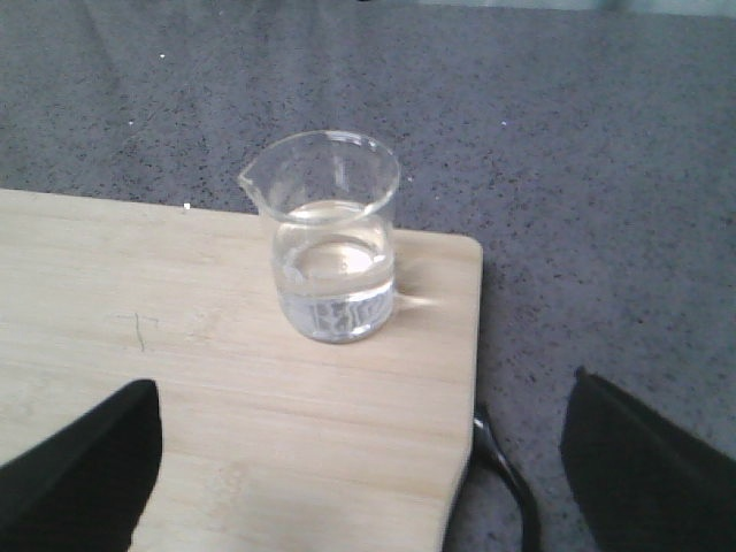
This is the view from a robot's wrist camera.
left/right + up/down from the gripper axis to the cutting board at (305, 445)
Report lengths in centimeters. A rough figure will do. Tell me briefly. Shift 2 cm to the left and 4 cm down.
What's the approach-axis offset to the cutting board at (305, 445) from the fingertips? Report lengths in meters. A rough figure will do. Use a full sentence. The approach depth from the fingertips to the cutting board at (305, 445) is about 0.05 m.
